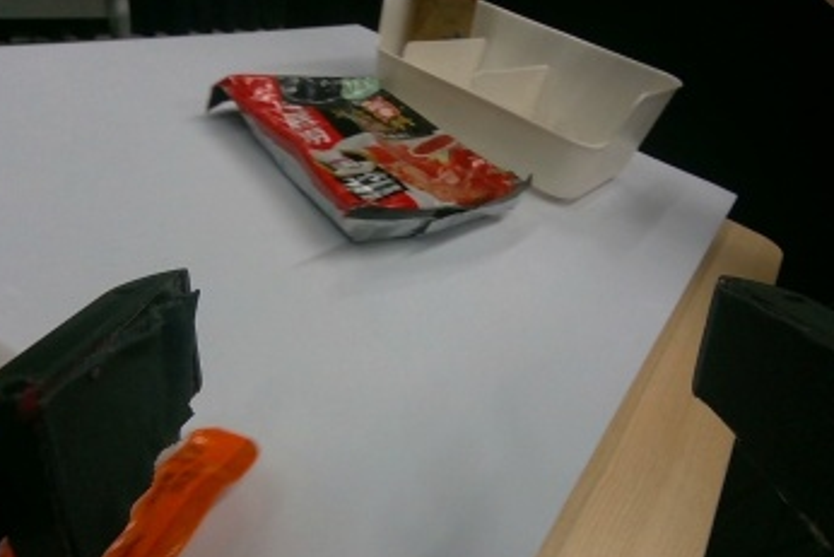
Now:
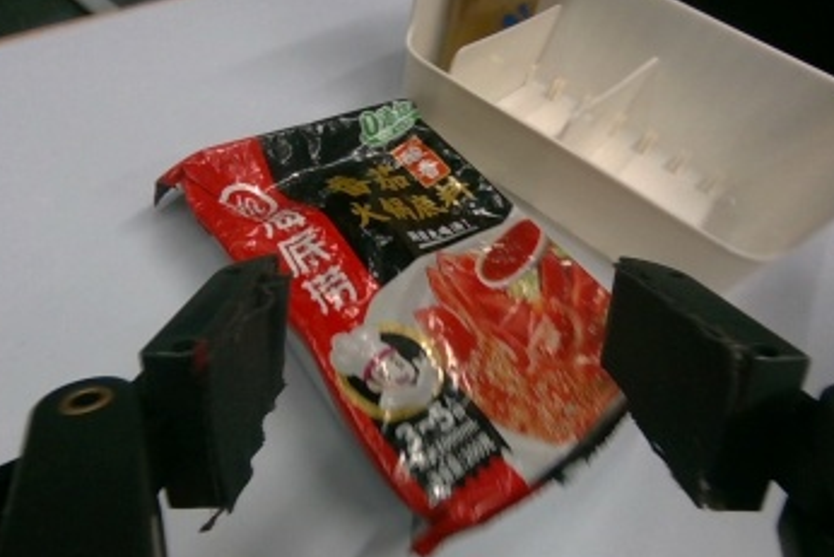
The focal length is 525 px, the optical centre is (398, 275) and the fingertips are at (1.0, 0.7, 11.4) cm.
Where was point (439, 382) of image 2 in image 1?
[373, 168]
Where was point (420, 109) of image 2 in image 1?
[384, 83]
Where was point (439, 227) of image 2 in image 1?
[388, 134]
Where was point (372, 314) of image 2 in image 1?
[337, 146]
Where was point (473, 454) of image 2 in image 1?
[388, 190]
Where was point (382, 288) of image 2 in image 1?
[345, 138]
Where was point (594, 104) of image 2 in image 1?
[492, 72]
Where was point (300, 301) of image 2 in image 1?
[294, 136]
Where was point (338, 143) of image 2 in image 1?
[327, 90]
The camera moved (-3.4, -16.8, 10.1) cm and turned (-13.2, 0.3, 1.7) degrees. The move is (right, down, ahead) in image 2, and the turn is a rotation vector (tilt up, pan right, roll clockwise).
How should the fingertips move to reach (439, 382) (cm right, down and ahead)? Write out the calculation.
Same point in image 1: (373, 168)
Lens distortion: small
Without the rotation = (373, 168) rotated by (13.2, -0.3, -1.7) degrees = (363, 34)
Parallax in y = 34 - 382 = -348 px
Pixels from centre = 34 - 275 = -241 px
Depth = (focal length * move down - pixels from centre * move ahead) / parallax = (525 * (-16.8) - (-241) * 10.1) / (-348) = (-8820 - (-2434.1)) / (-348) = -6385.9 / (-348) = 18.4 cm
Right of the camera = (x - centre x) * depth / focal length = (439 - 398) * 18.4 / 525 = 1.4 cm
Down from the camera = (y - centre y) * depth / focal length = (382 - 275) * 18.4 / 525 = 3.8 cm
Offset = (right, down, depth) - fingertips = (1.4, 3.8, 18.4) - (1.0, 0.7, 11.4) = (0.4, 3.1, 7.0) cm
Between the fingers? no
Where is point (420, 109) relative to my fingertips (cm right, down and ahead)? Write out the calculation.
Same point in image 1: (384, 83)
Lens distortion: small
Without the rotation = (384, 83) rotated by (13.2, -0.3, -1.7) degrees = (371, -69)
Parallax in y = -69 - 109 = -178 px
Pixels from centre = -69 - 275 = -344 px
Depth = (focal length * move down - pixels from centre * move ahead) / parallax = (525 * (-16.8) - (-344) * 10.1) / (-178) = (-8820 - (-3474.4)) / (-178) = -5345.6 / (-178) = 30.0 cm
Right of the camera = (x - centre x) * depth / focal length = (420 - 398) * 30.0 / 525 = 1.3 cm
Down from the camera = (y - centre y) * depth / focal length = (109 - 275) * 30.0 / 525 = -9.5 cm
Offset = (right, down, depth) - fingertips = (1.3, -9.5, 30.0) - (1.0, 0.7, 11.4) = (0.3, -10.2, 18.6) cm
Between the fingers? no
